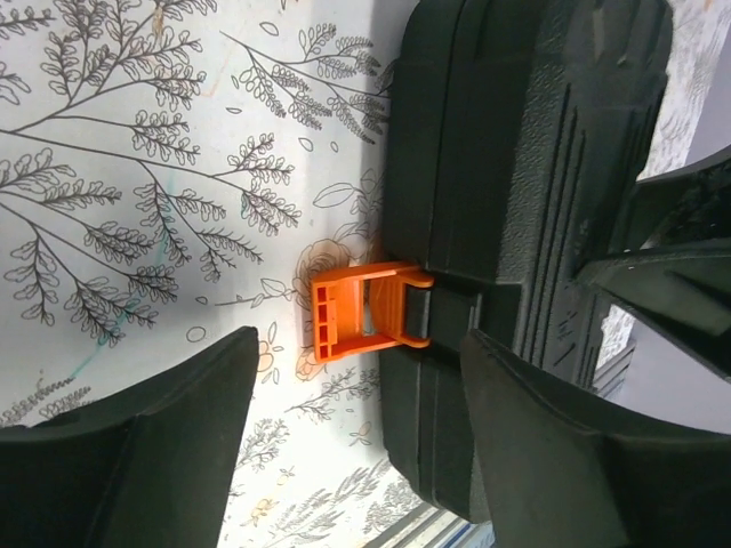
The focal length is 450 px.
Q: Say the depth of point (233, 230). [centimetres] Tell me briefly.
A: Along the camera's viewing axis, point (233, 230) is 14.4 centimetres out.
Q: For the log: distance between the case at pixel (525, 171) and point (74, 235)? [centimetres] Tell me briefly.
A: The distance from the case at pixel (525, 171) to point (74, 235) is 13.5 centimetres.
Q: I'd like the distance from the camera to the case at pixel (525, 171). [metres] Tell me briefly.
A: Seen from the camera, the case at pixel (525, 171) lies at a depth of 0.147 metres.
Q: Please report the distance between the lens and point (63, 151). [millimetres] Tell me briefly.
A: The camera is separated from point (63, 151) by 106 millimetres.
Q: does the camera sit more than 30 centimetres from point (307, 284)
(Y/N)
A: N.
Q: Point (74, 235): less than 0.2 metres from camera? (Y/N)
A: Y.
